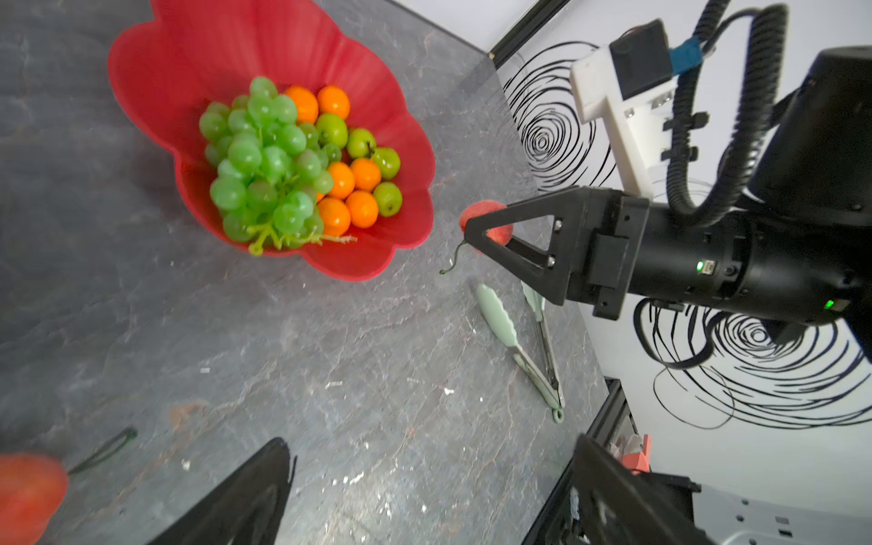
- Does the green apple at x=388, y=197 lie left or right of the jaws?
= left
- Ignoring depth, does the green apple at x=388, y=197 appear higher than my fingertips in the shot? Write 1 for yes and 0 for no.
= 1
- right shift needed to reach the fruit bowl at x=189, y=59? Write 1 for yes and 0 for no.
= 0
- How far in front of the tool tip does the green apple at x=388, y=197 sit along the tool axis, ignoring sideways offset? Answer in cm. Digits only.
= 24.5
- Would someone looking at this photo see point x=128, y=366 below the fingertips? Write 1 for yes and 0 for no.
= 0
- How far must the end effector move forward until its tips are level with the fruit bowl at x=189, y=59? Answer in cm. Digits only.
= 20.8
